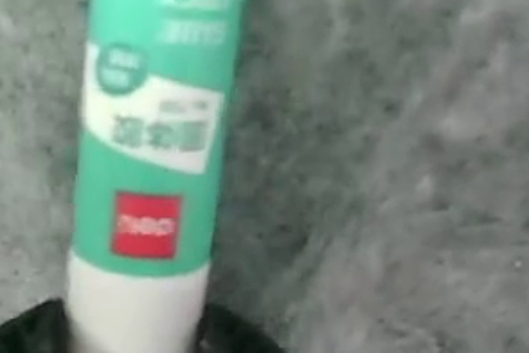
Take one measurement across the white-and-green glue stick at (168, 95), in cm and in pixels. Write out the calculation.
True size ≈ 1.9 cm
Edges: (82, 87), (229, 102)
Size in pixels = √((229 - 82)² + (102 - 87)²) = 148 px
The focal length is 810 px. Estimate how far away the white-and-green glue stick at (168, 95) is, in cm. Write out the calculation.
Distance = focal length × true size / size in pixels = 810 × 1.9 / 148 = 10.4 cm
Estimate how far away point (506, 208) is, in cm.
12.2
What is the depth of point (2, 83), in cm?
11.8
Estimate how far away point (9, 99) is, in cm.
11.9
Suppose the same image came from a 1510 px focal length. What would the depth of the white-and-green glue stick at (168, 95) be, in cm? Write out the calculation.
Distance = focal length × true size / size in pixels = 1510 × 1.9 / 148 = 19.4 cm
